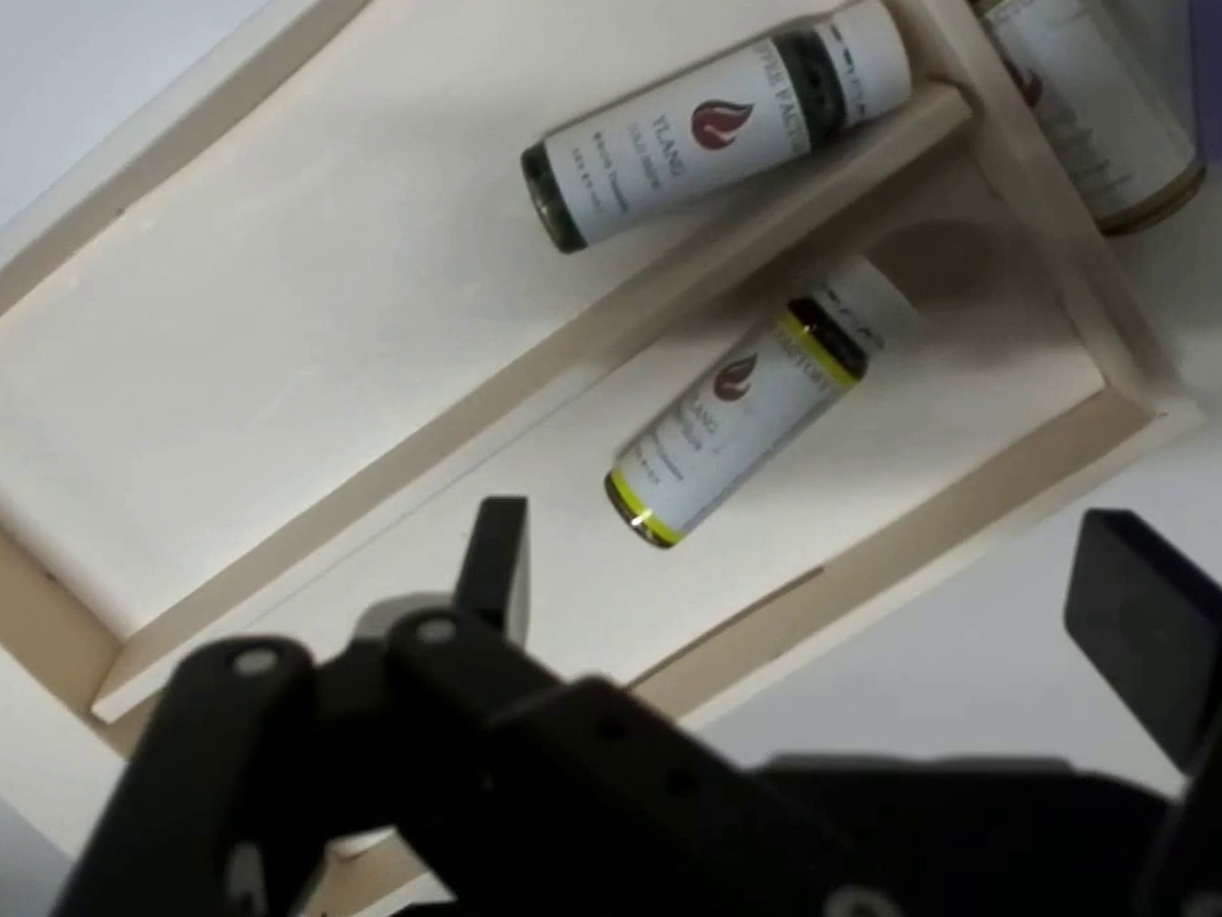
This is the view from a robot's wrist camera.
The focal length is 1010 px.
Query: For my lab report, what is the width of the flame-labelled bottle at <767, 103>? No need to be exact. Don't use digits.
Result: Two centimetres.
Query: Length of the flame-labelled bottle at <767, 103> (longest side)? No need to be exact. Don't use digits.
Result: Eight centimetres.
